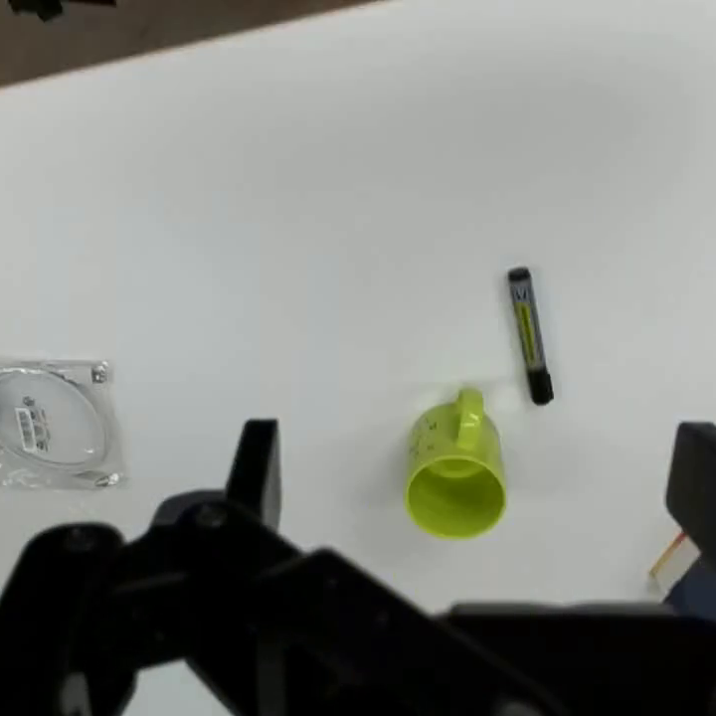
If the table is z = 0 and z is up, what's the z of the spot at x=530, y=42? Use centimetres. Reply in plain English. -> It's 0.0 centimetres up.
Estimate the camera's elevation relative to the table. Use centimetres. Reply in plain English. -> The camera is at 60.5 centimetres.
